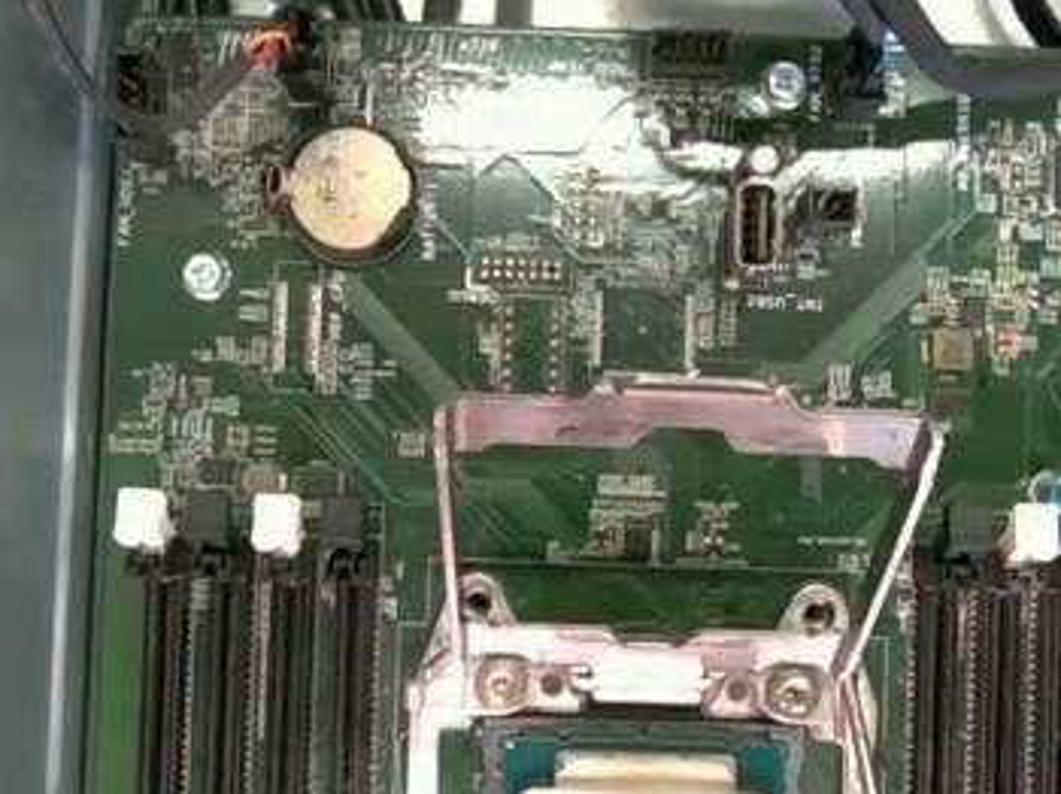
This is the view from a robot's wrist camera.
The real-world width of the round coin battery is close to 2.4cm.
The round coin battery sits 19.3cm from the camera.
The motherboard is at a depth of 19.9cm.
